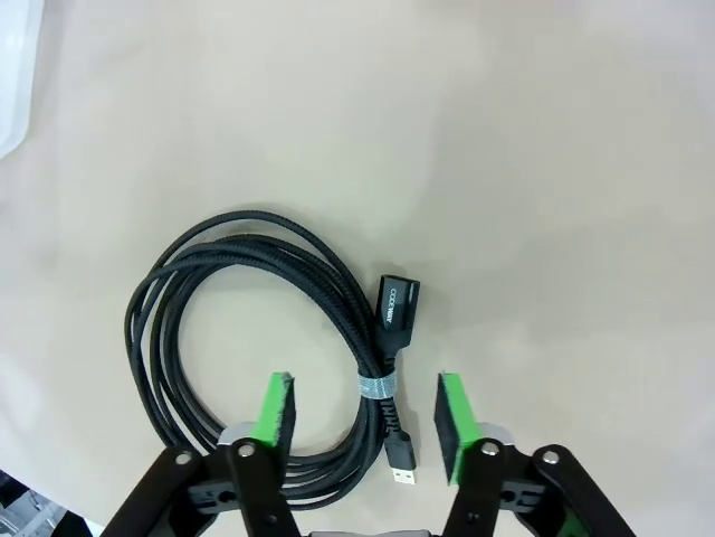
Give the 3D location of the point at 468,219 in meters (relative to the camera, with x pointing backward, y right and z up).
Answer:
(-0.170, 0.048, 0.025)

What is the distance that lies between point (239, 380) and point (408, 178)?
142 millimetres

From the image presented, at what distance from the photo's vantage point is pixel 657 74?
132 millimetres

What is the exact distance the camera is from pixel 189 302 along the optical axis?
0.689ft

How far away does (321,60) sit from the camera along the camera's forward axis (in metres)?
0.165

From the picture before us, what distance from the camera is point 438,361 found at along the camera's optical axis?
0.617 feet

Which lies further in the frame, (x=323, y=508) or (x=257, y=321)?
(x=323, y=508)

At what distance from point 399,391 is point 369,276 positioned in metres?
0.060

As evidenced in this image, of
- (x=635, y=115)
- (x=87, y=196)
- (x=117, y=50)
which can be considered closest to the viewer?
(x=635, y=115)

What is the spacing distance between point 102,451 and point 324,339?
0.243m

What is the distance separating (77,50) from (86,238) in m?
0.129

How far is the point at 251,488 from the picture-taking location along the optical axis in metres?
0.080

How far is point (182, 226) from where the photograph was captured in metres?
0.200

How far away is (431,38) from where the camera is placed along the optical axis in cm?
15.3

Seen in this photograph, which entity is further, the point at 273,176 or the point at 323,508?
the point at 323,508

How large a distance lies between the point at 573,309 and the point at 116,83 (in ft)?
0.906

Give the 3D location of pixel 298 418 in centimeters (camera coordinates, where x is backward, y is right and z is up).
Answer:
(-21.3, -3.3, -7.8)

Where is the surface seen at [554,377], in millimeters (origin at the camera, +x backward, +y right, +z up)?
(-178, 96, -49)

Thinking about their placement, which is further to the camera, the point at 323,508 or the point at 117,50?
the point at 323,508

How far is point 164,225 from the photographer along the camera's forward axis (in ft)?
0.664

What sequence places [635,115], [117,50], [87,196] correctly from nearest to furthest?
[635,115] < [117,50] < [87,196]

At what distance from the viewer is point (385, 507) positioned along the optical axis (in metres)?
0.218

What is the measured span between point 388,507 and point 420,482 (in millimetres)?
30
